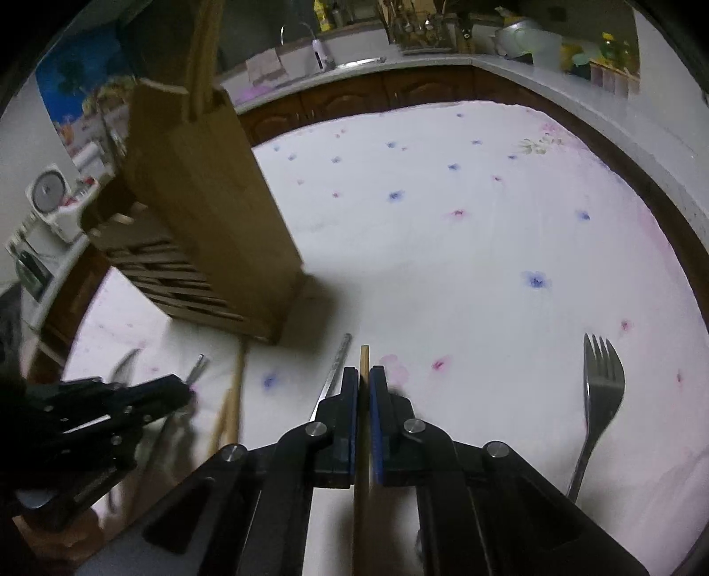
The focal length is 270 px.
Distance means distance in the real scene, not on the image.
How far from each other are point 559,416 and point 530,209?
16.1 cm

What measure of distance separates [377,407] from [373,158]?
0.283 m

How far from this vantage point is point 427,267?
6.90 inches

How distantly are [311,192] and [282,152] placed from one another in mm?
163

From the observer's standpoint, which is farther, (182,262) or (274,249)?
(274,249)

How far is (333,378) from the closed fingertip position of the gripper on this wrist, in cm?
2.4

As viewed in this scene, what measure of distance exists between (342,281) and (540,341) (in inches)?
5.20

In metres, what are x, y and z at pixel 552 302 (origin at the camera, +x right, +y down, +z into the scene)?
(0.117, -0.001, 0.136)

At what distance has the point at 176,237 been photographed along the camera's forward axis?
0.098 meters

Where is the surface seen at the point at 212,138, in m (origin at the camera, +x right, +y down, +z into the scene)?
(-0.069, -0.078, 0.097)

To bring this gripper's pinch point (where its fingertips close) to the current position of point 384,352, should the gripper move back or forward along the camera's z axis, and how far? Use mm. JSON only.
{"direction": "forward", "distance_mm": 20}

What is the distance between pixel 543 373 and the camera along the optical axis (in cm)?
11.6

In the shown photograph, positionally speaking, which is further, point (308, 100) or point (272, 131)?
point (272, 131)

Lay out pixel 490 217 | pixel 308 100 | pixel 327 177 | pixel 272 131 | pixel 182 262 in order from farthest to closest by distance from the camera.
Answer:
pixel 272 131
pixel 308 100
pixel 327 177
pixel 490 217
pixel 182 262

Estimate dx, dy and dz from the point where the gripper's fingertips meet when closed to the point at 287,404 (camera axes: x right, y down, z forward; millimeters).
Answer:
(-42, 20, 15)

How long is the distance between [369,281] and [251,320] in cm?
7.9

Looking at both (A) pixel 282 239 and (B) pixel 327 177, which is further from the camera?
(B) pixel 327 177

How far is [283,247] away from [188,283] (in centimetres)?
6.6

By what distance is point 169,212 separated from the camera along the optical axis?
8.9 centimetres

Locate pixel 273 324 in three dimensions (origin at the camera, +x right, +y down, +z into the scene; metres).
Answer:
(-0.055, 0.013, 0.169)

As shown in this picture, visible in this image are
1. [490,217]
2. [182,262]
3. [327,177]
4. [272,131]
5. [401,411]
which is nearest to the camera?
[401,411]

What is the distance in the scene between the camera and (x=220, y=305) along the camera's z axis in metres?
0.145

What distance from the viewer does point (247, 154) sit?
0.122 meters

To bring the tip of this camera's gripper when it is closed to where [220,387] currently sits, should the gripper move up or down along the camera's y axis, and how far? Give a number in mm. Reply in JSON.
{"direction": "down", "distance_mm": 19}

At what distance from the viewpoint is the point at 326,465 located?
0.066 m

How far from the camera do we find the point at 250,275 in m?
0.143

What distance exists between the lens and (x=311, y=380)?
0.491 ft
